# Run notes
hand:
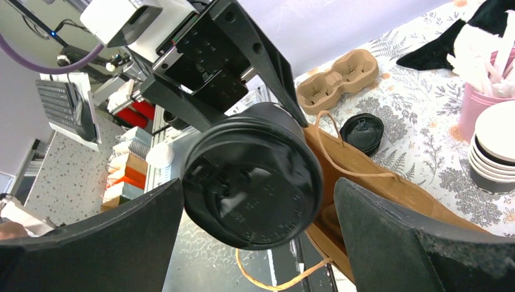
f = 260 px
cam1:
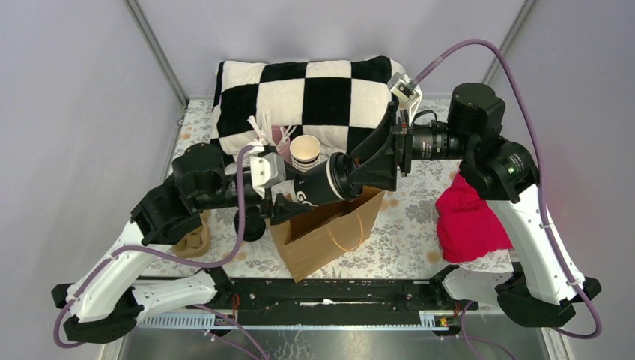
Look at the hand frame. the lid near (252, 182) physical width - 0.082 meters
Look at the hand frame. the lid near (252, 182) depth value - 0.146 meters
